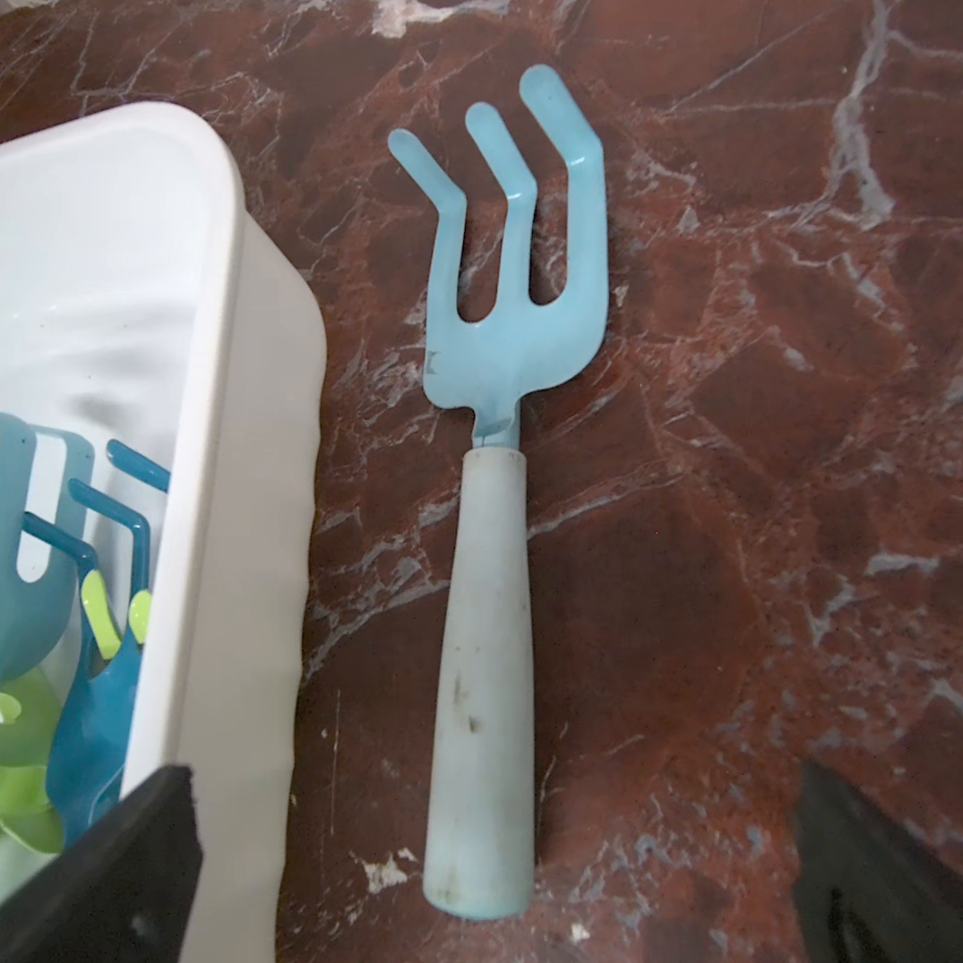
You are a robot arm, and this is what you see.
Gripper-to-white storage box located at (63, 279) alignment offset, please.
0.163m left, then 0.039m up

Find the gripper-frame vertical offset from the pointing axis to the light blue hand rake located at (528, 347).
0.032m up

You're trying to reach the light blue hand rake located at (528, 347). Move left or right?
right

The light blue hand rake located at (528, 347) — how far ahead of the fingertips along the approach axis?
approx. 0.111m

